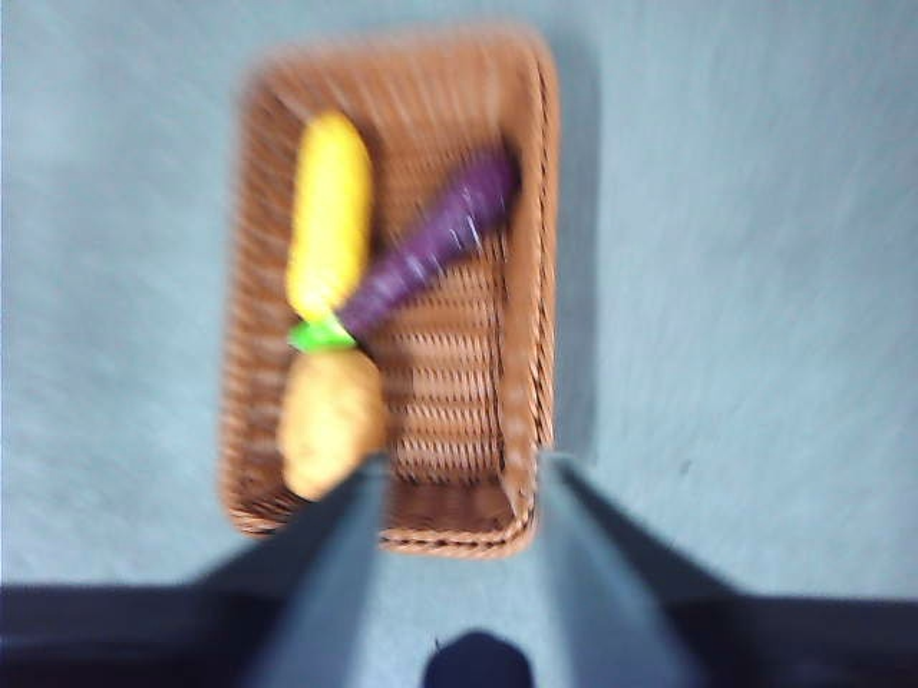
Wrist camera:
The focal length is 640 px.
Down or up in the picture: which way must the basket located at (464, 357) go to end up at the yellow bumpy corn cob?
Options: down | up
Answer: up
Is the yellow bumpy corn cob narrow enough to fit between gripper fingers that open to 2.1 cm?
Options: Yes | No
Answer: No
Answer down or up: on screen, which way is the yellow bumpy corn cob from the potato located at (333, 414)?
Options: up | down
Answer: up
